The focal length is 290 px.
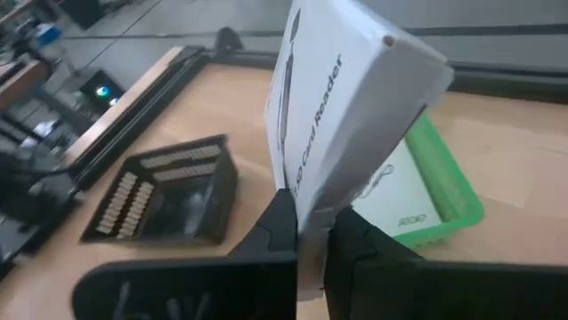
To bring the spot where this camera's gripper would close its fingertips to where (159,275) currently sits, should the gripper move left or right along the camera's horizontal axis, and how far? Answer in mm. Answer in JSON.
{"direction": "left", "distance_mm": 25}

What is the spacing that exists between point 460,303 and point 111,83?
2797mm

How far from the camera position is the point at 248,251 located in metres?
0.062

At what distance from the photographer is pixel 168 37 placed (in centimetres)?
335.7

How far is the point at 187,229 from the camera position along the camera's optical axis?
1.048 ft

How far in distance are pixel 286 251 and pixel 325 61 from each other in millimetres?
54

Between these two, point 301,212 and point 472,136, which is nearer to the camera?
point 301,212

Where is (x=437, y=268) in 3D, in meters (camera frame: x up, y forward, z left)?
(-0.015, 0.040, -0.022)

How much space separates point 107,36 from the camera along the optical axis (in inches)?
143.05

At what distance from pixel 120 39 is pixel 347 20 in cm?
440.5

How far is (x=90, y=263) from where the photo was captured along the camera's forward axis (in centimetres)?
35.0

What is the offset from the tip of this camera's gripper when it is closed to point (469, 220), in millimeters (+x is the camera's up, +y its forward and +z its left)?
(-14, 44, -89)

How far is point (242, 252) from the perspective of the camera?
62 millimetres

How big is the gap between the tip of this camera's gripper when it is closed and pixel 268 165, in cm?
22.0

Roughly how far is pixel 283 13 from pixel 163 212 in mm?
2757

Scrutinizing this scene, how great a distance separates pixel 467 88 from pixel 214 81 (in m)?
0.382

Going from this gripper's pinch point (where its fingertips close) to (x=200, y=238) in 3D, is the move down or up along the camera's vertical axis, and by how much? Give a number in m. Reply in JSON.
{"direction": "down", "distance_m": 0.055}

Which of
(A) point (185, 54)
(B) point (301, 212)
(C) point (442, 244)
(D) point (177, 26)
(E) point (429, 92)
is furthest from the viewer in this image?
(D) point (177, 26)

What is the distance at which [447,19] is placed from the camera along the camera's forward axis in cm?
158.1

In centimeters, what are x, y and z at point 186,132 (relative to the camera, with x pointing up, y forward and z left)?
(4.2, 44.1, 14.7)

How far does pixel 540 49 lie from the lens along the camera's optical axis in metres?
1.257

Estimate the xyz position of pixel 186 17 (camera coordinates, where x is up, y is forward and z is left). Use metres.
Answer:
(1.794, 3.623, 1.212)

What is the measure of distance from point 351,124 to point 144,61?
11.699ft

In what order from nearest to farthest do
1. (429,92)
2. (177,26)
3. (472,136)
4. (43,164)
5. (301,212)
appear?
(429,92), (301,212), (472,136), (43,164), (177,26)

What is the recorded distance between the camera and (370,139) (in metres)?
0.068

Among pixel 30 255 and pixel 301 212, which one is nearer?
pixel 301 212

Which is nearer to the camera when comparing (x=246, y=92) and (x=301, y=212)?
(x=301, y=212)
